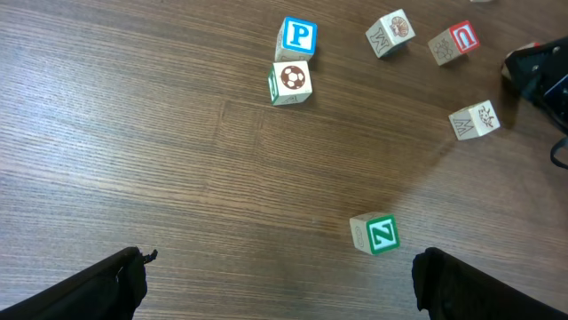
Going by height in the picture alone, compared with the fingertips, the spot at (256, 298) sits lower.
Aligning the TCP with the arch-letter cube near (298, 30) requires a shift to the right.
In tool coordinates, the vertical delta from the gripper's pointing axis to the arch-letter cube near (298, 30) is 6.4 cm up.
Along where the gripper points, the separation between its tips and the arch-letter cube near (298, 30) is 20.6 cm.
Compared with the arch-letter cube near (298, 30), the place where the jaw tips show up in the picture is lower.
